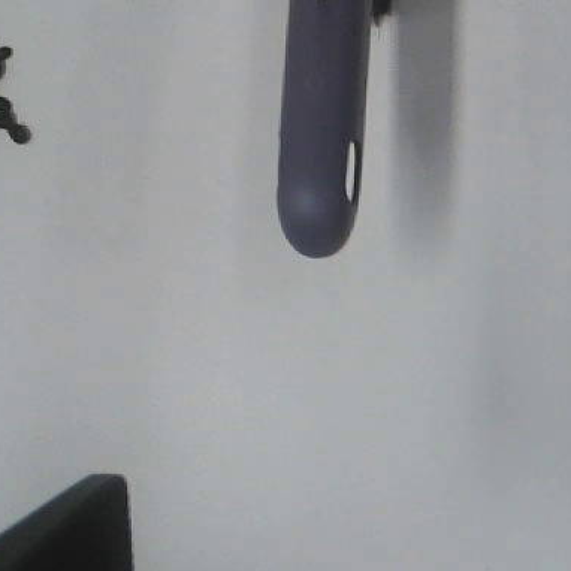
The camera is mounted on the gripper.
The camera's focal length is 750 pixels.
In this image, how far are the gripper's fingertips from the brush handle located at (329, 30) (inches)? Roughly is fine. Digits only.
8
